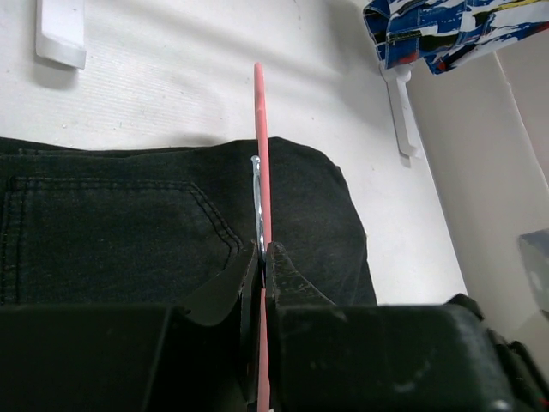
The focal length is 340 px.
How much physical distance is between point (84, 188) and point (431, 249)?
0.495 meters

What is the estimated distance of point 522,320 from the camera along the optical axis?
1.825ft

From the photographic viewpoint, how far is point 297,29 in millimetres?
487

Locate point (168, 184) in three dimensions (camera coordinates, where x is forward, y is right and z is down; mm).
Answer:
(256, -83, -20)

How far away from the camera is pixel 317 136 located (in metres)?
0.441

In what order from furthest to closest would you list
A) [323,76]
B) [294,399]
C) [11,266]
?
[323,76] → [11,266] → [294,399]

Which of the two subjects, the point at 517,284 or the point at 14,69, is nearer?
the point at 14,69

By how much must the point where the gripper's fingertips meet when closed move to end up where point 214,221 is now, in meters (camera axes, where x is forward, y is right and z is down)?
(0.118, -0.043, -0.008)

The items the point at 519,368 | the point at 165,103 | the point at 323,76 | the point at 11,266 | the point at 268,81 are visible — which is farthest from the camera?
the point at 323,76

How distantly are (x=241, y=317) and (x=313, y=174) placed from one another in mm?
305

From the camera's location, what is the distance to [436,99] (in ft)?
2.166

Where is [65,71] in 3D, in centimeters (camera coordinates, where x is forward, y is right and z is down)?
(26.6, -16.9, -11.1)

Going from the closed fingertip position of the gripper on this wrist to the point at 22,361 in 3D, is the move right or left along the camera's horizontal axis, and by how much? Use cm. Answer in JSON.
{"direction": "left", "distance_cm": 1.8}

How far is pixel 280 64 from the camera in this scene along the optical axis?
0.438 m

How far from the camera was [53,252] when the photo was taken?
19.7 cm

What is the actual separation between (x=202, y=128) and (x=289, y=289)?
274 mm

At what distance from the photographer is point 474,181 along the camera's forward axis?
60.9 centimetres

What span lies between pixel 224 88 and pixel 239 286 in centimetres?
31.7

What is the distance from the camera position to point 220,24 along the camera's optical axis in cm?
39.1

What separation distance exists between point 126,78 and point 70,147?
0.086m

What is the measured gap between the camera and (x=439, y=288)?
515 mm

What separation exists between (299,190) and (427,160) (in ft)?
1.434

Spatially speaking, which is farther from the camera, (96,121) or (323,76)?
(323,76)

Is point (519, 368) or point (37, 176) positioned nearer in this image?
point (519, 368)

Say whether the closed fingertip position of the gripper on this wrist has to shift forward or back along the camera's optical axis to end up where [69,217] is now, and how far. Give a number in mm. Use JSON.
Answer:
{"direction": "forward", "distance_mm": 57}

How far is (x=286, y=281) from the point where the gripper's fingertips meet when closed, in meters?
0.055

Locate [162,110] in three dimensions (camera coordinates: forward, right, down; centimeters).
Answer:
(31.0, -10.6, -9.3)
